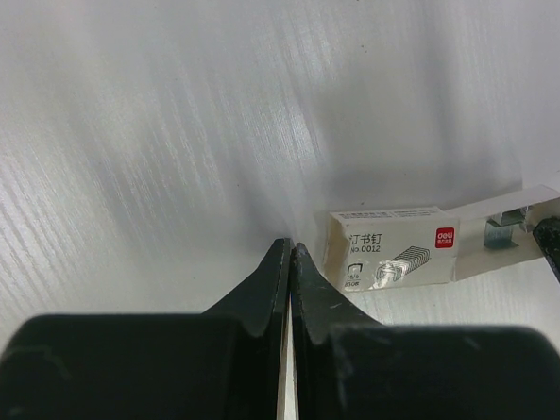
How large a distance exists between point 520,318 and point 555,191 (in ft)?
0.26

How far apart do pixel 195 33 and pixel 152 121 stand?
3.2 cm

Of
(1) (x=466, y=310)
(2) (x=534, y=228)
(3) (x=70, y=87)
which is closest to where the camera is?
(3) (x=70, y=87)

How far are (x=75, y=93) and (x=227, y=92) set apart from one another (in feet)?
0.16

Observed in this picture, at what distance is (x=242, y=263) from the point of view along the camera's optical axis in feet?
0.49

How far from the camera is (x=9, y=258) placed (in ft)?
0.42

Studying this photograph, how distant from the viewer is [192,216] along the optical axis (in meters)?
0.14

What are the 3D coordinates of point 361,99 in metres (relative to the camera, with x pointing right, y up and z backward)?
(0.031, 0.042, -0.140)

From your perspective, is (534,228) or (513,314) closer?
(534,228)

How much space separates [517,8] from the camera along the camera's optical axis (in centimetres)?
14.4

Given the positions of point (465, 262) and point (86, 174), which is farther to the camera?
point (465, 262)

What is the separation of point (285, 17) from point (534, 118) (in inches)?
4.81

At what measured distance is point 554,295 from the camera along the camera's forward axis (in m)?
0.20

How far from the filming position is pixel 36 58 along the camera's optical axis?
11.1 cm

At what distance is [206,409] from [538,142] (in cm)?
19.2

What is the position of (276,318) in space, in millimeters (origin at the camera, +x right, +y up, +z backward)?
(-1, -22, -76)

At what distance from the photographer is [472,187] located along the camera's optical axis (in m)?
0.17

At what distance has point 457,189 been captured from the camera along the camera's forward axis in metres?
0.16

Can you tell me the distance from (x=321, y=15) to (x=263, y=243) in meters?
0.09

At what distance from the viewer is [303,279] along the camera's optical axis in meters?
0.10

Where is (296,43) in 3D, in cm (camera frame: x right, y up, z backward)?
(0.6, 5.8, -12.8)

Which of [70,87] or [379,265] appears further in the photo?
[379,265]

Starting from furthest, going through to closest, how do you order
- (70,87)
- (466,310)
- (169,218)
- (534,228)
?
(466,310), (534,228), (169,218), (70,87)
